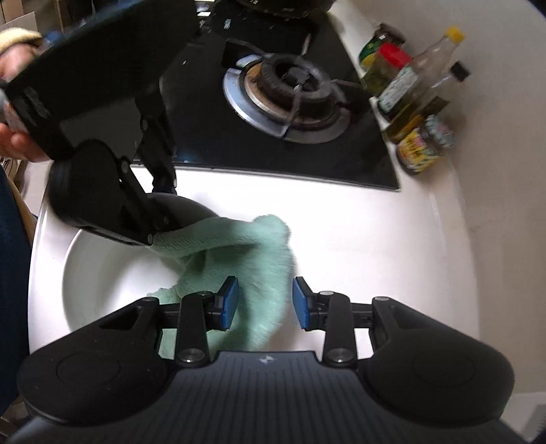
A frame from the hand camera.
Tell which is farther away: the point at column 127, row 172 or the point at column 309, row 32.

the point at column 309, row 32

I need to know if the point at column 111, row 269 is closer than 12 centimetres to the camera.

nope

How far is the point at column 58, row 186 from me, looking through this camera? A rough figure will do. Don't use digits.

nine centimetres

How far does the camera sit from the point at column 213, row 164? A rough figure will do. Don't use digits.

thirty-one centimetres

Find the depth of the point at column 410, row 268. A rough figure will do. Don't use digits.

thirty-two centimetres

What distance separates the point at column 213, row 164 from the point at column 127, row 172? A rough figure will do. Don't use digits.

eighteen centimetres

